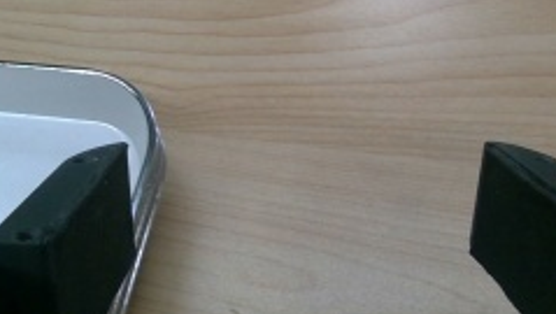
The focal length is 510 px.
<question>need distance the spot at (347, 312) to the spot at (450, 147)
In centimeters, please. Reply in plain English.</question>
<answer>6.7 cm or so.</answer>
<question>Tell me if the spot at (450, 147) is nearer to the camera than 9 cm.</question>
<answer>nope</answer>
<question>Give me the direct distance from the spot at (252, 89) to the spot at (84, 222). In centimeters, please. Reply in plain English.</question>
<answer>Approximately 12.3 cm.</answer>
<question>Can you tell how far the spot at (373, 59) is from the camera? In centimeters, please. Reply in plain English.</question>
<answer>I'd say 19.7 cm.</answer>
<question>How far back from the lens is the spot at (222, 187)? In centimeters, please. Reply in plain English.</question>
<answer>The camera is 16.9 cm from the spot at (222, 187).</answer>
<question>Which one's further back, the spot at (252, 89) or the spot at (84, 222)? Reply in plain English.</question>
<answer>The spot at (252, 89) lies farther out.</answer>
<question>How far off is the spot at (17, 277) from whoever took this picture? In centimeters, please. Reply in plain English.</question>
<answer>Looks like 6.5 cm.</answer>
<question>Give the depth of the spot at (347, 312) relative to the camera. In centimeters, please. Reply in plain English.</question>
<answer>Close to 14.5 cm.</answer>
